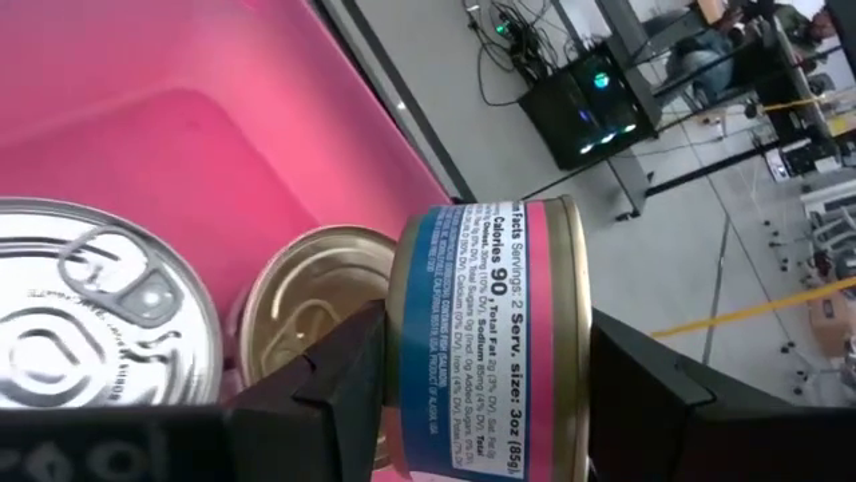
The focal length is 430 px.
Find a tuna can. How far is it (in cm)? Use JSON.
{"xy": [325, 275], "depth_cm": 14.9}
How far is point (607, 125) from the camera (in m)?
2.061
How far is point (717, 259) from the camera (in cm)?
345.1
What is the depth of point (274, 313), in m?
0.135
